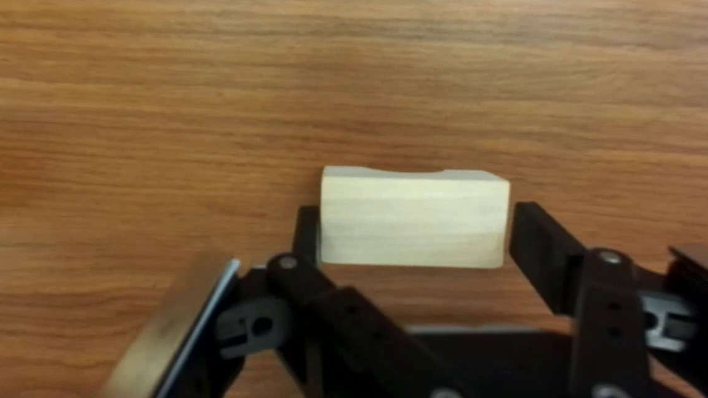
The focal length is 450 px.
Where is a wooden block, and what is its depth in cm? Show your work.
Pixel: (403, 217)
Edges: (321, 214), (507, 220)
Span in pixels = sqrt((507 - 321)^2 + (220 - 214)^2) = 186 px
Real span: about 6.4 cm
Depth = focal length * real span / span in pixels = 450 * 6.4 / 186 = 15.5 cm
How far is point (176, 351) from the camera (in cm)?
8.7
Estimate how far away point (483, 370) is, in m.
0.09
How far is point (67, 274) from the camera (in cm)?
19.0
